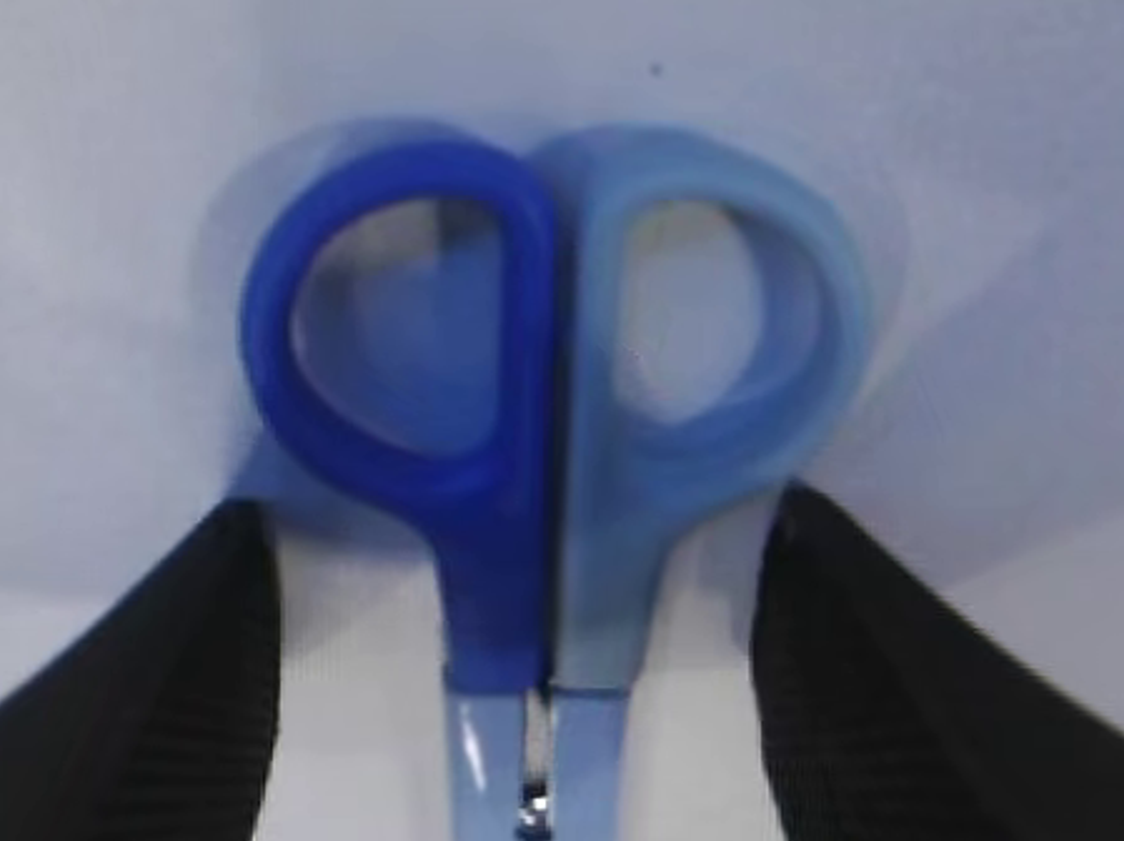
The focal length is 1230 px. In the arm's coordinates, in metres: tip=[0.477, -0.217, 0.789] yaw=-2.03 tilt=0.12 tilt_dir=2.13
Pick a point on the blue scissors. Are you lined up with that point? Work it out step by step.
Blue scissors: pixel (546, 471)
Spot straight below the gripper: (512, 530)
Gap right in the picture ≈ 0.003 m
Gap up in the picture ≈ 0.013 m
Picture right, in the arm's axes = (cos(yaw), sin(yaw)) = (cos(-2.03), sin(-2.03)) = (-0.443, -0.896)
Picture up, in the arm's axes = (-sin(yaw), cos(yaw)) = (0.896, -0.443)
Move = gap right × picture right + gap up × picture up = 0.003 × (-0.443, -0.896) + 0.013 × (0.896, -0.443) = (0.010, -0.008) m
Goal = tip + move = (0.477, -0.217) + (0.010, -0.008) = (0.487, -0.225) m
Distance to move = √(0.010² + (-0.008)²) = 0.013 m
Lined up (within 0.02 m)? 0.013 < 0.02, so yes
